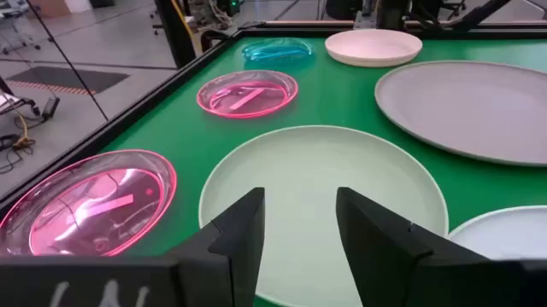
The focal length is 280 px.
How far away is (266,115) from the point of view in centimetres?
39.2

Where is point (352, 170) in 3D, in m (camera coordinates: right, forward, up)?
(0.076, 0.274, -0.014)

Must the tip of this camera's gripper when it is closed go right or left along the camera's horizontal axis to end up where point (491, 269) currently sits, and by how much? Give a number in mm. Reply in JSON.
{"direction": "right", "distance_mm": 21}

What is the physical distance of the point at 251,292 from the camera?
0.082 metres

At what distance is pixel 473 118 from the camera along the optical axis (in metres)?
0.335

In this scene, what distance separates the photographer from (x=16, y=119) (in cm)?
234.5

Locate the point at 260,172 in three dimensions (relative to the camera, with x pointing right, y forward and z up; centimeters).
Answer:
(-1.5, 27.8, -1.6)

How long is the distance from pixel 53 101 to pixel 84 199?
2.948 metres

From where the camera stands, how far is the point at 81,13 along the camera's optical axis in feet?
17.639

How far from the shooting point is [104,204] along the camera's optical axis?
0.269m

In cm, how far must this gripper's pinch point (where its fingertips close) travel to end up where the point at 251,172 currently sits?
17.1

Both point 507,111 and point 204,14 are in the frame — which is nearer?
point 507,111

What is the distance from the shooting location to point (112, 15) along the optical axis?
5176 mm

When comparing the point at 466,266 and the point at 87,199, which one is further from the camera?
the point at 87,199

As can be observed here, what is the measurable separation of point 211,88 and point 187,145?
0.144 metres

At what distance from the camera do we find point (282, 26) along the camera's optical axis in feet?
2.410

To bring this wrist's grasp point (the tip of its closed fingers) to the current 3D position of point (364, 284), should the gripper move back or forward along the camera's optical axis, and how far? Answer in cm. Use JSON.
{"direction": "back", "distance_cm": 2.8}

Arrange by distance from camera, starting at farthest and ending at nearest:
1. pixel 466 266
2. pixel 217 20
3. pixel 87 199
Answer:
pixel 217 20 > pixel 87 199 > pixel 466 266

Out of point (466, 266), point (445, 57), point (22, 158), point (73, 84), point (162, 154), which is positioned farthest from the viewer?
point (73, 84)

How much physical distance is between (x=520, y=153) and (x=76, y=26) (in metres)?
6.435

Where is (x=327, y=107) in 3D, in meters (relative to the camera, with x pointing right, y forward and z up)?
(0.075, 0.395, 0.069)

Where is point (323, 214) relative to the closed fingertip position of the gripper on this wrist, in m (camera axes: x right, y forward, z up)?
(0.031, 0.127, -0.031)

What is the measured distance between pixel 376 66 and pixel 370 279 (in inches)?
19.16

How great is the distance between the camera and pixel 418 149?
30.2 cm

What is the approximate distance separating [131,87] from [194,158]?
2863 mm

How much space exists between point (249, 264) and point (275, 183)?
192 mm

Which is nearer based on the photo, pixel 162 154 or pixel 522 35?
pixel 162 154
